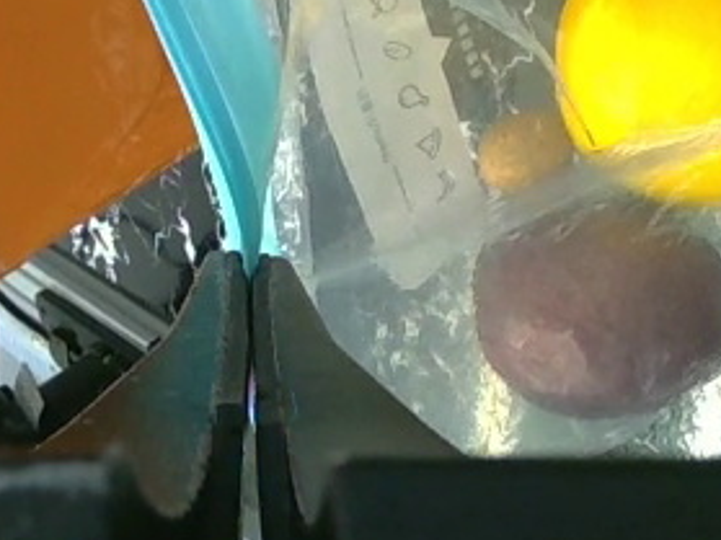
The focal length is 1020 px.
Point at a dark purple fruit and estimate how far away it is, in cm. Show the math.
Location: (606, 306)
Opposite edges: (582, 212), (632, 413)
Apparent span = √((632 − 582)² + (413 − 212)²) = 207 px
True span ≈ 4.8 cm
Depth = focal length × true span / apparent span = 1020 × 4.8 / 207 = 23.7 cm
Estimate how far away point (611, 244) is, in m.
0.24
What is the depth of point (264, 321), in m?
0.11
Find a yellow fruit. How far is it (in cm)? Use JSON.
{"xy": [714, 19], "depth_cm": 21.4}
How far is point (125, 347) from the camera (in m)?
0.67
